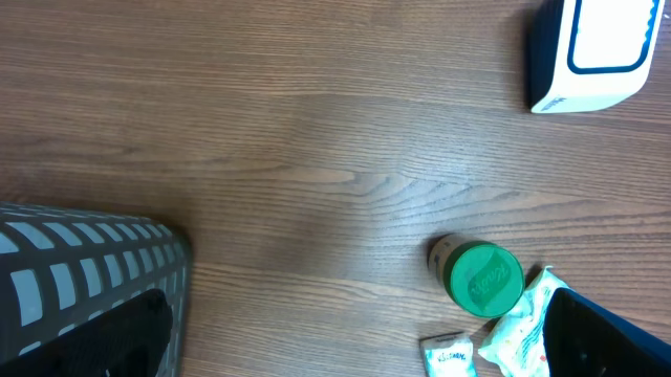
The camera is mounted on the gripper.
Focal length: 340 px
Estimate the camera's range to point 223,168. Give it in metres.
Along the camera's viewing axis, point 223,168 is 0.393 m out.
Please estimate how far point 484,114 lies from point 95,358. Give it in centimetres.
Point 484,114 and point 95,358 sit about 40.2 cm from each other.
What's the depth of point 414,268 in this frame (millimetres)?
Point 414,268 sits 383 mm from the camera.
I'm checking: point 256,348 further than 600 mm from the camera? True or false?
False
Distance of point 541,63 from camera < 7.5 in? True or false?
False
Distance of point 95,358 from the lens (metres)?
Measured from the camera, point 95,358 is 0.063 m away.
